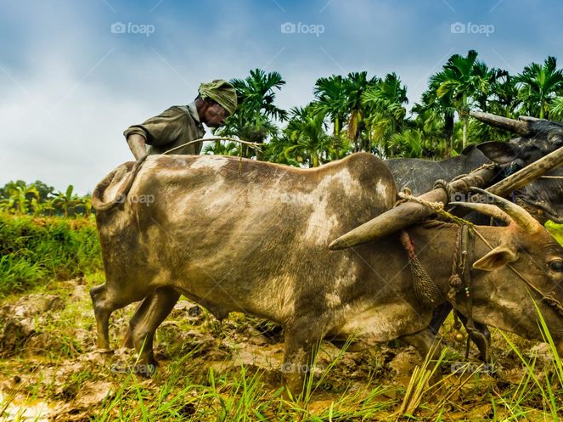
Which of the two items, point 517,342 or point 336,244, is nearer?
point 336,244

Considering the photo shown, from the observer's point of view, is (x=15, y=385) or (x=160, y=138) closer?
(x=15, y=385)

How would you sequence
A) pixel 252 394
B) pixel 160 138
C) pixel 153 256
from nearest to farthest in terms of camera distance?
1. pixel 252 394
2. pixel 153 256
3. pixel 160 138

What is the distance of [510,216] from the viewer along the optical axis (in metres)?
2.89

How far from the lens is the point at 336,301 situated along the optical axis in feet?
9.33

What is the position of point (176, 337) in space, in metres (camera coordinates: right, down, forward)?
(-1.05, 1.27, 4.53)

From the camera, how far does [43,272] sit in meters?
7.39

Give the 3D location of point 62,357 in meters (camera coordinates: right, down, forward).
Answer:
(-1.88, 1.26, 3.90)

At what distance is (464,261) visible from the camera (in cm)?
276

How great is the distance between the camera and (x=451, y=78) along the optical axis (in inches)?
982

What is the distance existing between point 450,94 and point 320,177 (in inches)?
964

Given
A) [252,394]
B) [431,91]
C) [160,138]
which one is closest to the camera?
[252,394]

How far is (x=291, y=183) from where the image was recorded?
3.10m

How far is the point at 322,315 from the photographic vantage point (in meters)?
2.84

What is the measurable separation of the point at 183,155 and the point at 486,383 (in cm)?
284

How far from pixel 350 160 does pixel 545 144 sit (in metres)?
2.22

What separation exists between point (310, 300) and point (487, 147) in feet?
8.34

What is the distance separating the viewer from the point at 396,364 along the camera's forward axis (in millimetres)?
3929

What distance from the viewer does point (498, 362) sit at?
383cm

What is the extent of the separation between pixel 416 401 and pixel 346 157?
160cm

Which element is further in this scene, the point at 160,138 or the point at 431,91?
the point at 431,91

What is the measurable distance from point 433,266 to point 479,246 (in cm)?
31

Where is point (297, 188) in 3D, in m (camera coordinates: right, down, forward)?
(0.11, -0.16, 3.06)
